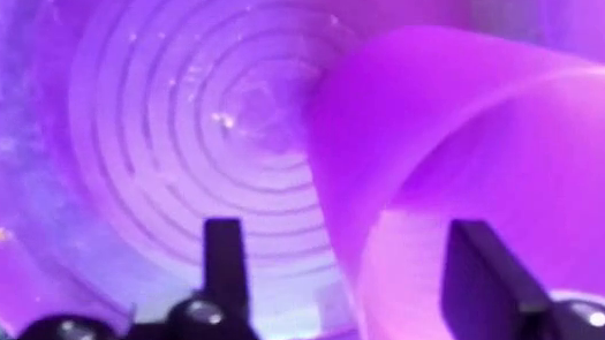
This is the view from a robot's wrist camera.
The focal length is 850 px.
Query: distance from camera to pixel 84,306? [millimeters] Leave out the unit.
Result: 236
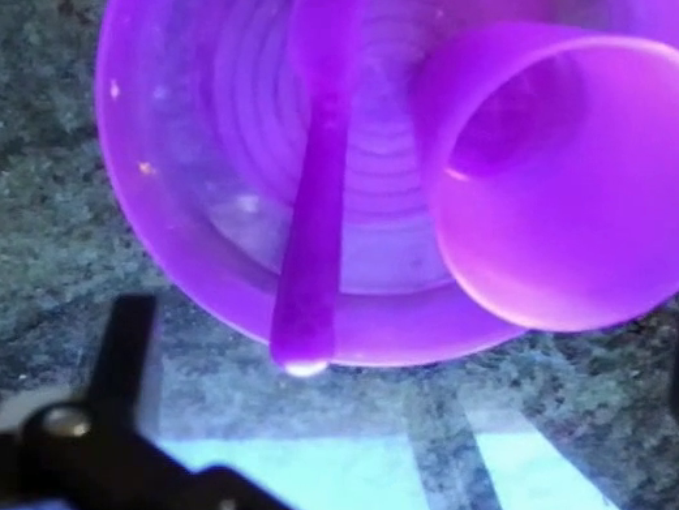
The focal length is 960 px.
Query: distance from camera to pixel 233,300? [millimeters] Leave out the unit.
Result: 322
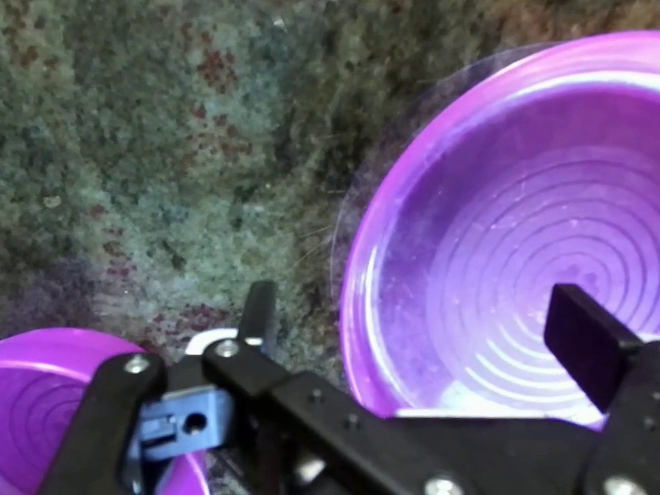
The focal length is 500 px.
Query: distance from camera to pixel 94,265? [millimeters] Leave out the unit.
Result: 187
